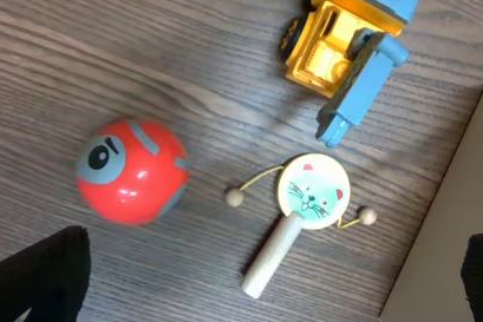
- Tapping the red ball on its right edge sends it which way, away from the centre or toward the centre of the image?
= away from the centre
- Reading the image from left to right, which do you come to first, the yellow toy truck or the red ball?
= the red ball
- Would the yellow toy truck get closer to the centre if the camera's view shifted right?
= yes
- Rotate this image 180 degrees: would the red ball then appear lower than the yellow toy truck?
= no
